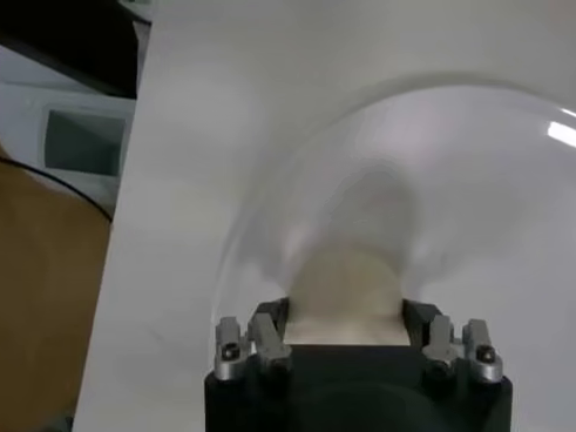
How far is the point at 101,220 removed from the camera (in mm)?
1109

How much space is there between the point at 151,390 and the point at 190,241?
0.103 metres

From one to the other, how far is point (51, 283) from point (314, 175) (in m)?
1.111

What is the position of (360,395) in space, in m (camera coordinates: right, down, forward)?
(0.026, 0.063, 0.132)

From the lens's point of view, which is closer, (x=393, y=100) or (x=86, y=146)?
(x=393, y=100)

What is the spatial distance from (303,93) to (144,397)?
0.773 ft

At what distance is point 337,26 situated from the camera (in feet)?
0.913

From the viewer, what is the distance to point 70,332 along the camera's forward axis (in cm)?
109.5

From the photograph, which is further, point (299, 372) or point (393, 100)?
point (393, 100)

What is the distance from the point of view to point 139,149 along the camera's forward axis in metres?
0.287

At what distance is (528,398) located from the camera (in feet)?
0.759

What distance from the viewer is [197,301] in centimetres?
27.0

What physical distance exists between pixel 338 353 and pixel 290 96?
186 mm

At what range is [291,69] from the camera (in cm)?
27.9

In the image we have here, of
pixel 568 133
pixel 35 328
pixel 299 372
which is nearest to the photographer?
pixel 299 372

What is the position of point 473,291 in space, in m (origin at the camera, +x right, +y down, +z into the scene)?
(0.123, 0.050, 0.243)

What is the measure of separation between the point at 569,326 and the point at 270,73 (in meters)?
0.268

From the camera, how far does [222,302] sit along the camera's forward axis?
252 mm

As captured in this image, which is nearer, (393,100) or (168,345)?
(393,100)

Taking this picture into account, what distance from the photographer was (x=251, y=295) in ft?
0.834

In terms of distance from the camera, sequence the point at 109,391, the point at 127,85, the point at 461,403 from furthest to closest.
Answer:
the point at 127,85
the point at 109,391
the point at 461,403

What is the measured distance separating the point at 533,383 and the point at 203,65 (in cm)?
31.5

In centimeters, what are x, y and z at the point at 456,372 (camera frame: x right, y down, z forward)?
(6.7, 6.2, 14.5)
